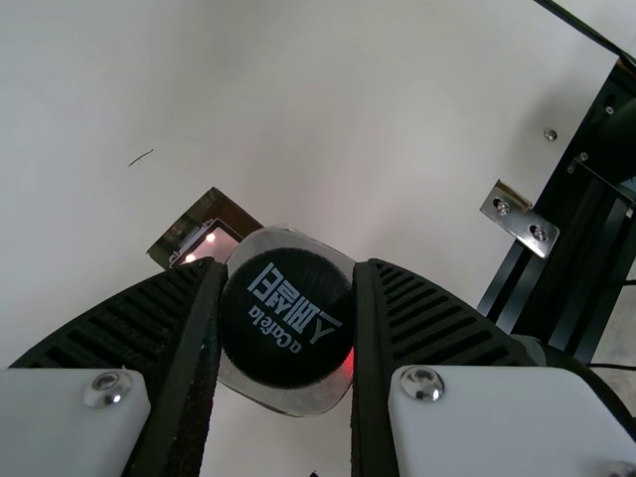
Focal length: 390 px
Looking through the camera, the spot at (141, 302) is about 3.8 inches away.
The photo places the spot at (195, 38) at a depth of 13.3 inches.
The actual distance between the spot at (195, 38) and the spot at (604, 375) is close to 17.9 inches.
